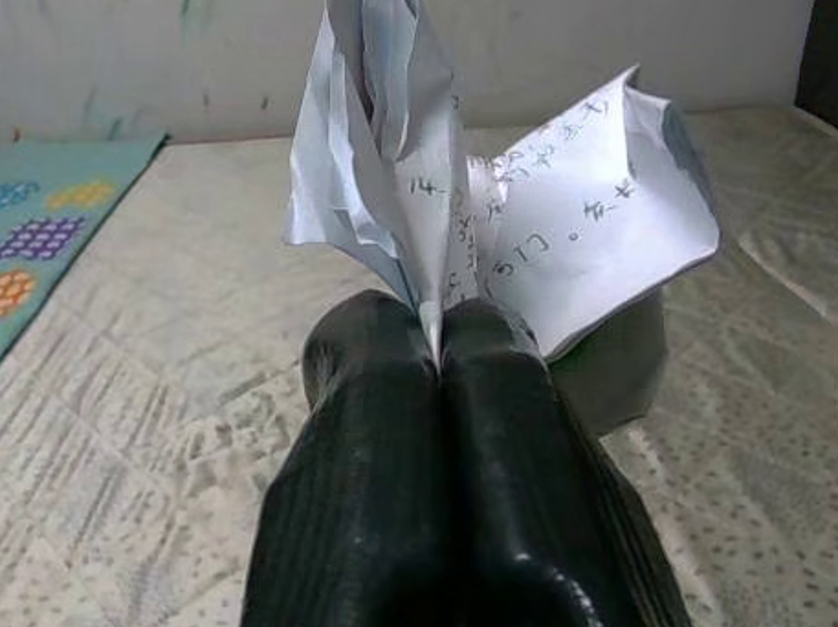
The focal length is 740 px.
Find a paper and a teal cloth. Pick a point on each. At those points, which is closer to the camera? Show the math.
Paper: at (565, 226), depth ≈ 12.6 cm
Teal cloth: at (15, 198), depth ≈ 125.4 cm
Depths: 12.6 < 125.4
Closer to the camera: paper
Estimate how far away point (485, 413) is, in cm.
7.0
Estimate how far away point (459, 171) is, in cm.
11.7
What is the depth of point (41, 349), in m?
0.873
